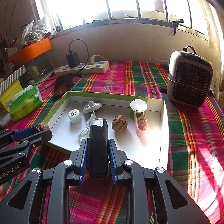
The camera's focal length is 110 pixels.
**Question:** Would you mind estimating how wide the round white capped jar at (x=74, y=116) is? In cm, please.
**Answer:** Approximately 2.6 centimeters.

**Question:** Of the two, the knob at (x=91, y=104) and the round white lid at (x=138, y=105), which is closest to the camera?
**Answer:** The round white lid.

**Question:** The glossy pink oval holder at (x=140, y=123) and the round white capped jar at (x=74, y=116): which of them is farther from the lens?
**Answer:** The round white capped jar.

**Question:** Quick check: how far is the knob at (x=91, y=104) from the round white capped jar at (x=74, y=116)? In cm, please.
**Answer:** Approximately 4.4 centimeters.

